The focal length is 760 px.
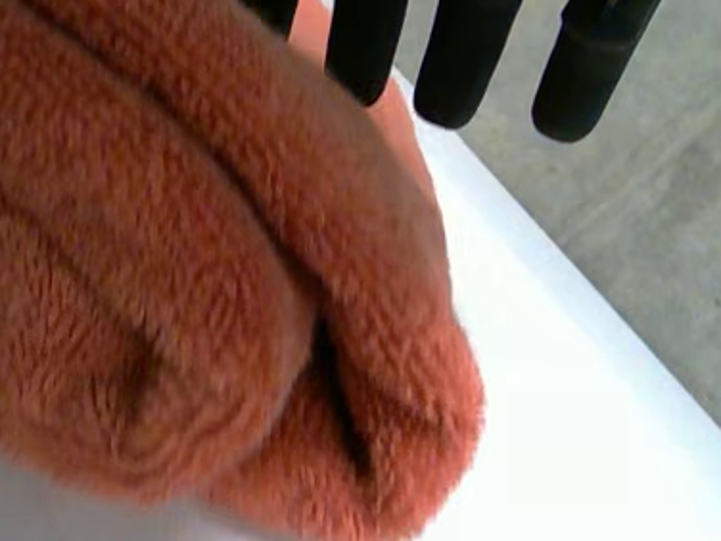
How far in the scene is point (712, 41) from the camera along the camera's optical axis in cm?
58.9

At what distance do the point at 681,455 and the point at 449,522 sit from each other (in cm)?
26.7

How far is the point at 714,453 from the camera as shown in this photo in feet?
1.58

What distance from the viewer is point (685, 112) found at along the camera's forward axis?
594 millimetres

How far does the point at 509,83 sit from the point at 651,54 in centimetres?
10.9

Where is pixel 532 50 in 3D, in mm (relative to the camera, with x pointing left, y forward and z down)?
(-140, 657, -182)

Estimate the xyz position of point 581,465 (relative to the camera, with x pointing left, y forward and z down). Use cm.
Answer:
(-8.2, 29.5, 7.3)

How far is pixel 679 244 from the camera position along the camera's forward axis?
0.59 meters

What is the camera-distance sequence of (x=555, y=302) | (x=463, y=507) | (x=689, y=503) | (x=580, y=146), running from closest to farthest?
(x=463, y=507) < (x=689, y=503) < (x=555, y=302) < (x=580, y=146)

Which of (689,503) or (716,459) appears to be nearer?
(689,503)

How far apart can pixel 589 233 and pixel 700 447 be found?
204 millimetres

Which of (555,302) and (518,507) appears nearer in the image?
(518,507)

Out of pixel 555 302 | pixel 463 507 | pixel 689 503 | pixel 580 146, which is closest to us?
pixel 463 507

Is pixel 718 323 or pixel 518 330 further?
pixel 718 323

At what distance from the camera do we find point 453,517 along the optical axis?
0.20 m

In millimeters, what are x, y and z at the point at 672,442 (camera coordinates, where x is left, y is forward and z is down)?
(-165, 428, 92)

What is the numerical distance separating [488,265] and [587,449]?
0.13 metres

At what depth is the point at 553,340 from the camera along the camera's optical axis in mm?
401

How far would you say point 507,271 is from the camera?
436 mm

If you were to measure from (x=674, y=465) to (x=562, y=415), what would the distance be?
0.11m

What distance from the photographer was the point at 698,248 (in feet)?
1.91

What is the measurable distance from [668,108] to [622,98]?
34mm

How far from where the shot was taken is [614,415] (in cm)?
38.2
